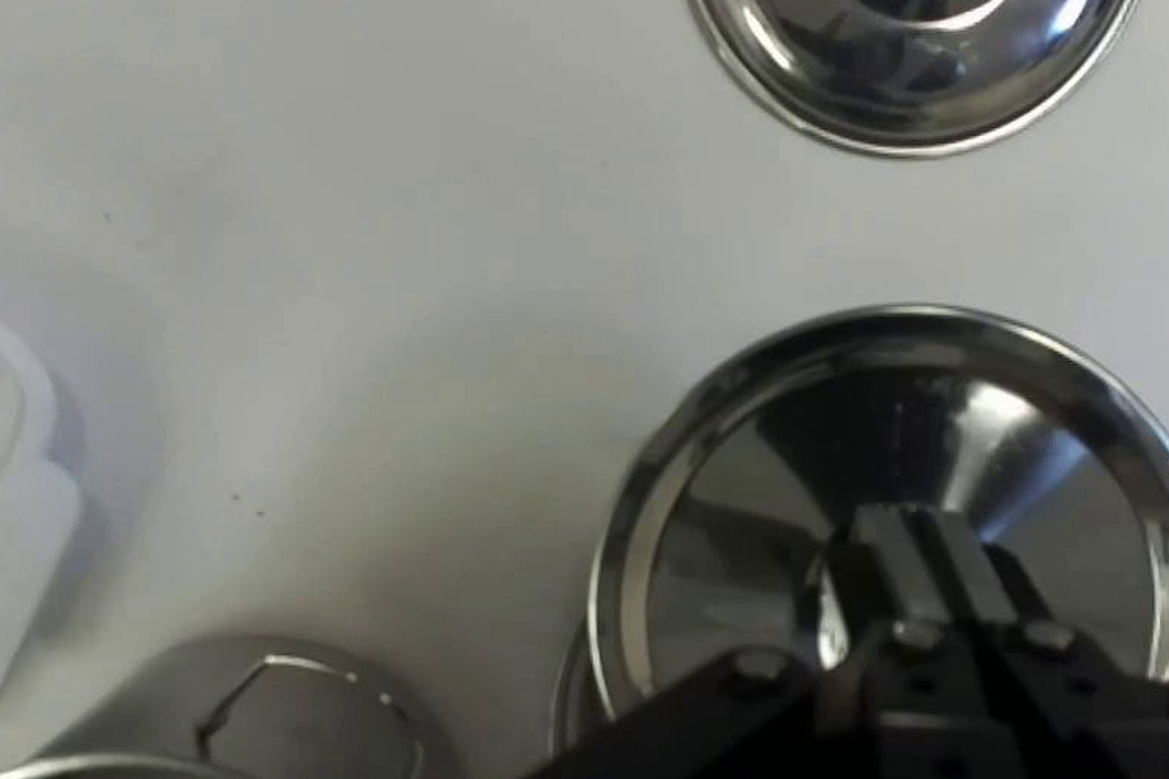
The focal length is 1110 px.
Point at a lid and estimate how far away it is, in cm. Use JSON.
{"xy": [905, 30], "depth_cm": 22.0}
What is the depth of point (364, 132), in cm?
22.3
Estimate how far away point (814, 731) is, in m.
0.122
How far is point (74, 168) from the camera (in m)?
0.223
